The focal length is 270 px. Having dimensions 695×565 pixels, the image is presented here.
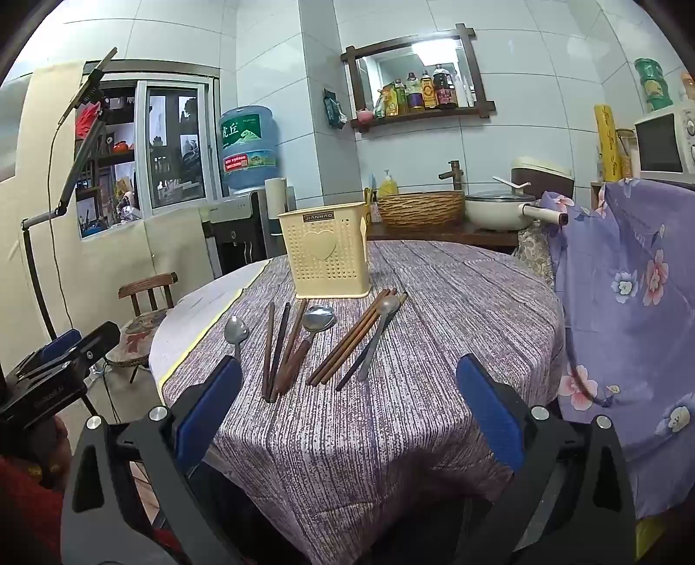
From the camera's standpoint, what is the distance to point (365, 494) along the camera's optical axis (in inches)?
6.80

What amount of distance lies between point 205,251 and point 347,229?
1006mm

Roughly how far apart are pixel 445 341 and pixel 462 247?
0.476 meters

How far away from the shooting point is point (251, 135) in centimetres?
97.5

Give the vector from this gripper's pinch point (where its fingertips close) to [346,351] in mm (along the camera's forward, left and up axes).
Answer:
(166, 3, -43)

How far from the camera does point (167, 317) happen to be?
0.456m

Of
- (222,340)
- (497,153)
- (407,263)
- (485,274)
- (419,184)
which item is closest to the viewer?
(222,340)

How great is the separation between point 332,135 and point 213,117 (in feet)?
2.135

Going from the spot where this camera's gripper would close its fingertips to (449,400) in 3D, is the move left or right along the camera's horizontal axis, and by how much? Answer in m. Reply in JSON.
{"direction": "right", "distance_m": 0.085}

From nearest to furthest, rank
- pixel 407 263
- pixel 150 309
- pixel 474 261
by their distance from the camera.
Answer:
pixel 474 261 → pixel 407 263 → pixel 150 309

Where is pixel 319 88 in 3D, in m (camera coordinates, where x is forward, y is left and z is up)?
(1.042, 0.141, 0.923)

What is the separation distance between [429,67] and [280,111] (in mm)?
815

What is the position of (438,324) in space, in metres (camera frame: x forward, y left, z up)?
(0.328, -0.115, -0.056)

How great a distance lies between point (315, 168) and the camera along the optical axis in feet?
3.652

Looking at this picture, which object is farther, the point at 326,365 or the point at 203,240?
the point at 203,240

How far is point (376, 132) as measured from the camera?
51.27 inches

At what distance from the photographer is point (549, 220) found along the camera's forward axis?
60.4 centimetres

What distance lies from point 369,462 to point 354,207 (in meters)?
0.338

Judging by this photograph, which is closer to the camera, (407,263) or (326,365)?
(326,365)

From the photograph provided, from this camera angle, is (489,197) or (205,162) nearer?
(489,197)

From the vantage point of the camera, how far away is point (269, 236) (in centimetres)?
107.1

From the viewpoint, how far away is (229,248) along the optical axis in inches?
45.80

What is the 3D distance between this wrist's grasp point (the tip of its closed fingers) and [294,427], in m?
0.117

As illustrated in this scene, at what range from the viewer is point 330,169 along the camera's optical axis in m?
1.180

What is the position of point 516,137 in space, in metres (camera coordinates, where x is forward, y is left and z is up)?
(0.968, -0.817, 0.696)

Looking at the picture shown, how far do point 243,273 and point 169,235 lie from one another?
1.936 feet

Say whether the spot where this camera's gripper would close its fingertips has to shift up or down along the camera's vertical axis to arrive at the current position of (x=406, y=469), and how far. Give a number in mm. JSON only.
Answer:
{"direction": "down", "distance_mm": 119}
